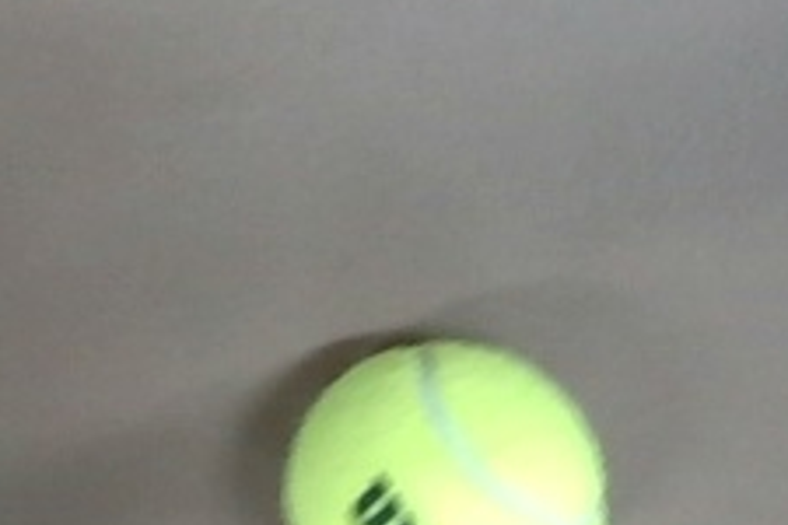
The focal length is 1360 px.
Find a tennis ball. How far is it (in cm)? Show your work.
Location: (443, 474)
Opposite edges: (285, 498), (604, 498)
Apparent span = 604 - 285 = 319 px
Real span ≈ 6.6 cm
Depth = focal length · real span / apparent span = 1360 · 6.6 / 319 = 28.1 cm
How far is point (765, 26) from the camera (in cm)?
30.0
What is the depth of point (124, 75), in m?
0.297
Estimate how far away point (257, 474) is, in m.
0.325
